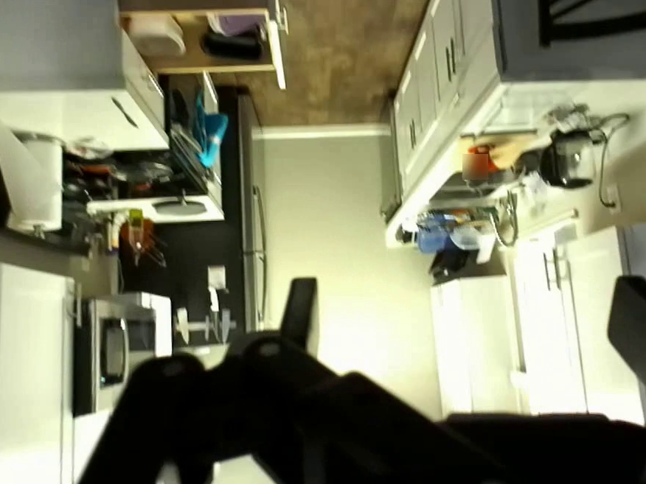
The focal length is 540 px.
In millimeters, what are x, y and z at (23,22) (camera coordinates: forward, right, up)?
(1970, -1029, 759)

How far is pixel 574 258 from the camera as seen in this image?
7.212ft

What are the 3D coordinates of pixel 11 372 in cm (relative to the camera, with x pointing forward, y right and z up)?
(167.6, -91.6, -38.7)

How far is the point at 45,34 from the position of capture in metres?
1.969

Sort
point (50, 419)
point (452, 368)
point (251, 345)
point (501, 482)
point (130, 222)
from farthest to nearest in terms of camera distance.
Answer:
point (452, 368) > point (130, 222) > point (50, 419) > point (251, 345) > point (501, 482)

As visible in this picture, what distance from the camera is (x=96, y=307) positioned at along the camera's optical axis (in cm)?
219.8

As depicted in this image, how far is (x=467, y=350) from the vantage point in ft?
13.667

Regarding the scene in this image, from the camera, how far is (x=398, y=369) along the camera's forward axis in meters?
4.786

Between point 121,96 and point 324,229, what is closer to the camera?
point 121,96

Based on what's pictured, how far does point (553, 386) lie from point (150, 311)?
6.860ft

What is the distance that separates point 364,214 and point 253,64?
2.884 meters

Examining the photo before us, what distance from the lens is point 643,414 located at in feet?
5.764

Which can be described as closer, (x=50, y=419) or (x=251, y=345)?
(x=251, y=345)

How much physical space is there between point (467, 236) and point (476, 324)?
70.6 centimetres

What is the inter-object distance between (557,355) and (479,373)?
1724 millimetres

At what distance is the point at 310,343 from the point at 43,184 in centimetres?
244.1

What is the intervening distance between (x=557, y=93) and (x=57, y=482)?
7.706 ft

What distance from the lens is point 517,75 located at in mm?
2000

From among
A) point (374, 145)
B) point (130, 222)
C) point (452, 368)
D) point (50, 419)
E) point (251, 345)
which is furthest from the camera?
point (374, 145)

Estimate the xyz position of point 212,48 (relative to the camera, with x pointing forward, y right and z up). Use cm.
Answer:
(253.7, -50.3, 88.8)

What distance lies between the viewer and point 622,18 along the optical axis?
1844mm

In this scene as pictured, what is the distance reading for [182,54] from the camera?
8.349ft
